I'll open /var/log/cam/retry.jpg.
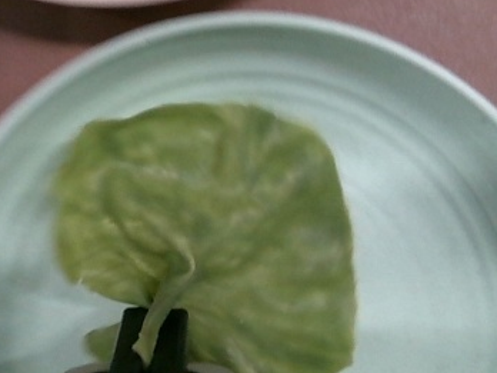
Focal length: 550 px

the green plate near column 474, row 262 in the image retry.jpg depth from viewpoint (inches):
6.9
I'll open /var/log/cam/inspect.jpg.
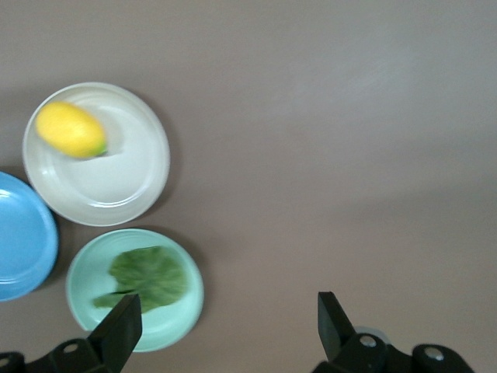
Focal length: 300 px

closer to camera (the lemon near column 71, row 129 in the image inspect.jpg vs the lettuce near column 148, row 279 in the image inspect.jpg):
lemon
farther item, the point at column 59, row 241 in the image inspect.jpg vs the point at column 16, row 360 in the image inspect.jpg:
point at column 59, row 241 in the image inspect.jpg
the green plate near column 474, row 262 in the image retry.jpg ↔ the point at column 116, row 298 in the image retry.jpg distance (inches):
4.2
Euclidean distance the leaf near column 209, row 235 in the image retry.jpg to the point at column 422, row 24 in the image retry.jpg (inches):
3.9
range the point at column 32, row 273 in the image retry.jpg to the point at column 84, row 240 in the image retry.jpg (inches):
0.9
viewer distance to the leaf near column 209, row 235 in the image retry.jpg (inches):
6.2
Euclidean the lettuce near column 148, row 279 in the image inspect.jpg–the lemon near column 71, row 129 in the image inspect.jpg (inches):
9.3
